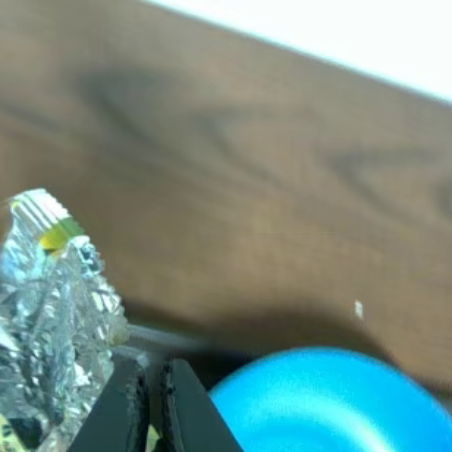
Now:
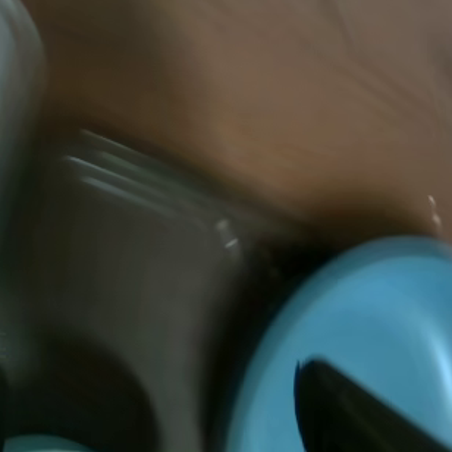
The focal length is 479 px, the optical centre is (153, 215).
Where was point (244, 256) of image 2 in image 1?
[160, 368]
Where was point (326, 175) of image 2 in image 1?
[236, 283]
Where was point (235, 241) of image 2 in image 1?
[149, 355]
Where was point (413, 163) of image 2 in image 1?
[326, 259]
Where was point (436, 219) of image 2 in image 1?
[361, 308]
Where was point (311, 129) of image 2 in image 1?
[216, 244]
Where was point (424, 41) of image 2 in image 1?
[319, 150]
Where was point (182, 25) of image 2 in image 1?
[85, 177]
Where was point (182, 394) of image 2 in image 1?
out of view
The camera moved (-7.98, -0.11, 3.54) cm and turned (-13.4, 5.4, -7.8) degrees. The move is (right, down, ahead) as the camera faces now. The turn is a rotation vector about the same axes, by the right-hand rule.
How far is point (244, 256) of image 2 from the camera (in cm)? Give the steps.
In image 1: (160, 368)
Lens distortion: small
With the camera's turn undone = (160, 368) rotated by (13.4, -5.4, 7.8) degrees = (103, 248)
Parallax in x = 103 - 244 = -141 px
Pixels from centre = 103 - 153 = -50 px
Depth = (focal length × move right - pixels from centre × move ahead) / parallax = (479 × (-7.98) - (-50) × 3.54) / (-141) = (-3822.42 - (-177)) / (-141) = -3645.42 / (-141) = 25.9 cm
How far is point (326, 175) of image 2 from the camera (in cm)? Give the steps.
In image 1: (236, 283)
Lens distortion: small
With the camera's turn undone = (236, 283) rotated by (13.4, -5.4, 7.8) degrees = (187, 178)
Parallax in x = 187 - 326 = -139 px
Pixels from centre = 187 - 153 = 34 px
Depth = (focal length × move right - pixels from centre × move ahead) / parallax = (479 × (-7.98) - 34 × 3.54) / (-139) = (-3822.42 - 120.36) / (-139) = -3942.78 / (-139) = 28.4 cm
